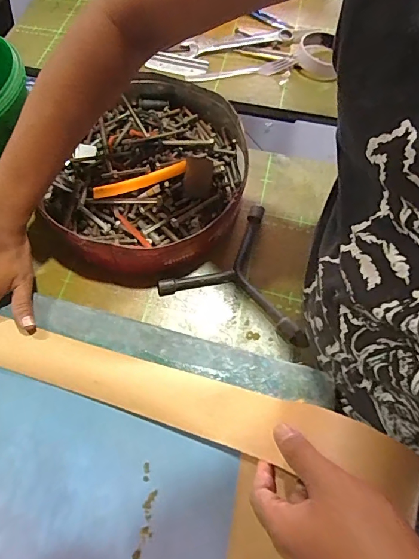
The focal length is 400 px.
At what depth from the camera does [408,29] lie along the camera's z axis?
7.87 inches

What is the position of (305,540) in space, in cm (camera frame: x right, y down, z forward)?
(5.2, 15.0, 27.8)

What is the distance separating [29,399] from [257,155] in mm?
404

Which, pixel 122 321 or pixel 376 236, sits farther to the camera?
pixel 122 321

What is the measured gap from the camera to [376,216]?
0.305m

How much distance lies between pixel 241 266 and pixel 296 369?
12.7 cm

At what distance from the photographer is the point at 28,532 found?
354 millimetres

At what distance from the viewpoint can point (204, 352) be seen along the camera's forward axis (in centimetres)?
41.4

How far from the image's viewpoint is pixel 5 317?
0.408 meters

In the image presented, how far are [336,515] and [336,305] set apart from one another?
0.146 m

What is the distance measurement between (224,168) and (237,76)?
0.667 ft

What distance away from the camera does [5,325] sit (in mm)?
403

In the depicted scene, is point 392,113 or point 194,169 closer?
point 392,113

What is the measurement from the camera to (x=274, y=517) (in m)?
0.299

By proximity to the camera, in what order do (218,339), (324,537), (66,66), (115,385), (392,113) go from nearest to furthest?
(392,113), (324,537), (66,66), (115,385), (218,339)

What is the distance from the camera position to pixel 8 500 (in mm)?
359

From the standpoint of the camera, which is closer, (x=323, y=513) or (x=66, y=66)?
(x=323, y=513)

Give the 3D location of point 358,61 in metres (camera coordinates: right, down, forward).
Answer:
(0.092, -0.137, 0.244)

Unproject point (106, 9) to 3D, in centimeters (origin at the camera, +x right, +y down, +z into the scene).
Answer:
(-8.3, -22.1, 28.3)

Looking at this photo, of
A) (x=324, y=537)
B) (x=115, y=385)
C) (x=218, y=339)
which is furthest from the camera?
(x=218, y=339)

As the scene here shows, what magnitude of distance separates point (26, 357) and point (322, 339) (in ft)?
0.933

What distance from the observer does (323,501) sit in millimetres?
275

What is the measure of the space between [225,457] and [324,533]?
127 mm
